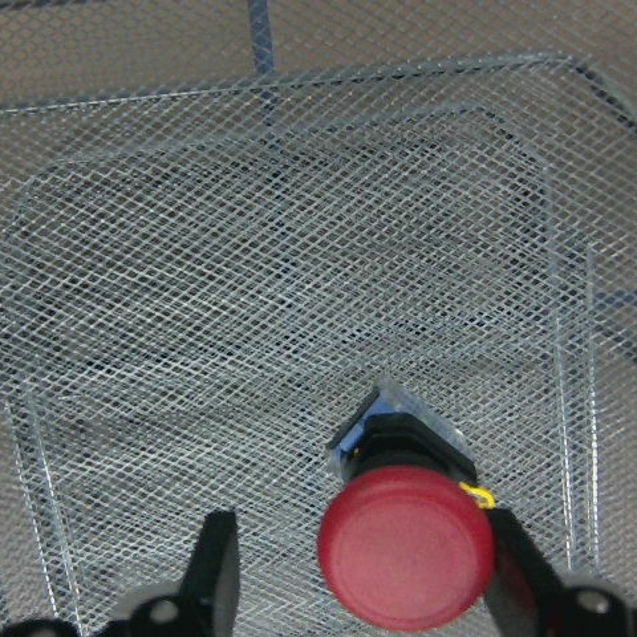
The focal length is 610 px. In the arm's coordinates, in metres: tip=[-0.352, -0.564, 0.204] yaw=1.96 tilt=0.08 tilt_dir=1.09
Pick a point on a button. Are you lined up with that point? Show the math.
Button: pixel (408, 556)
Going straight down, the gripper lands at: (358, 544)
Offset right in the image ≈ 0.007 m
Offset up in the image ≈ 0.010 m
Image right, in the arm's axes = (cos(yaw), sin(yaw)) = (cos(1.96), sin(1.96)) = (-0.379, 0.925)
Image up, in the arm's axes = (-sin(yaw), cos(yaw)) = (-0.925, -0.379)
Move = offset right × image right + offset up × image up = 0.007 × (-0.379, 0.925) + 0.010 × (-0.925, -0.379) = (-0.012, 0.003) m
Goal = tip + move = (-0.352, -0.564) + (-0.012, 0.003) = (-0.364, -0.561) m
Length of the move = √((-0.012)² + 0.003²) = 0.012 m
Lined up (within 0.02 m)? 0.012 < 0.02, so yes
